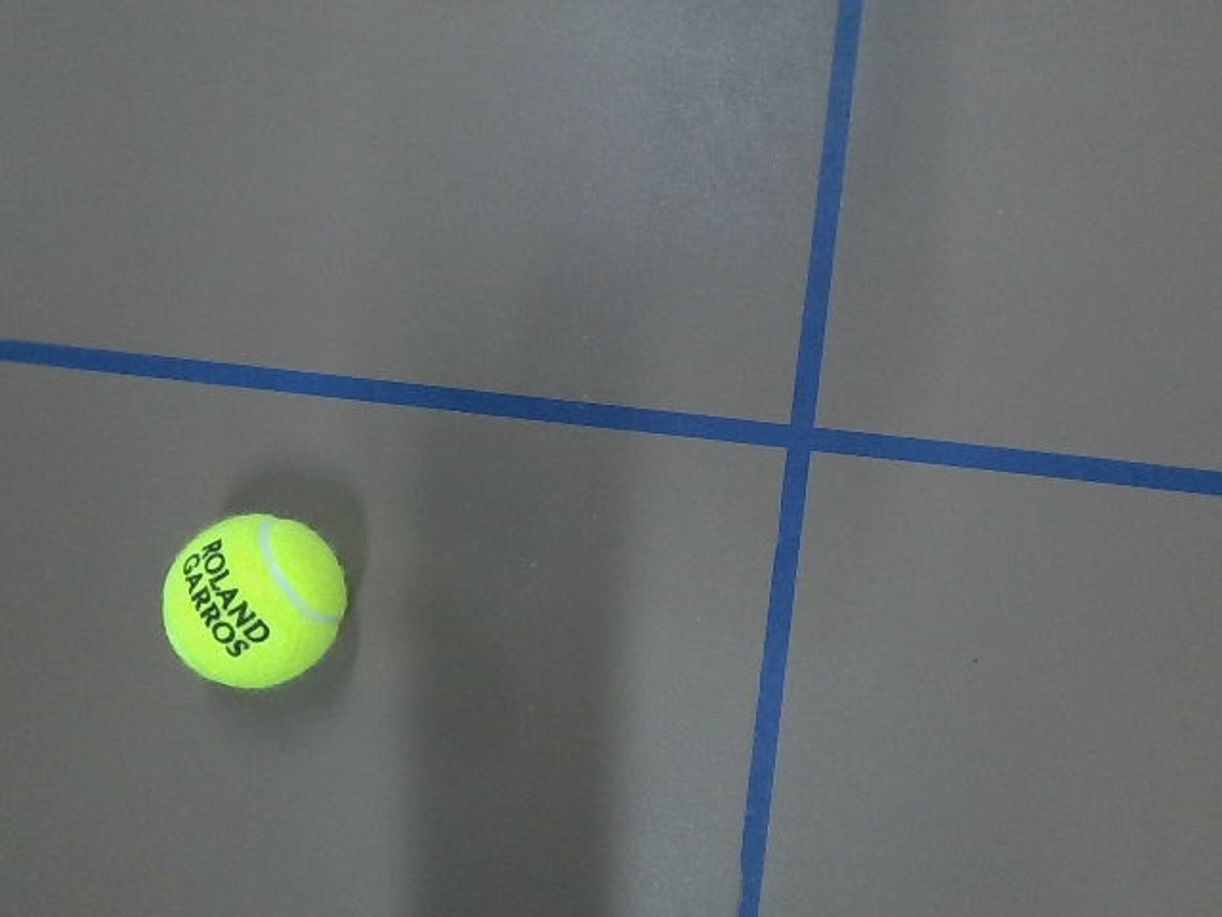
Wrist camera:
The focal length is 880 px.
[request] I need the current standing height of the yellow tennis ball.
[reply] 2.6 in
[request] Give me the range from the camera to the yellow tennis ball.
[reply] 12.9 in
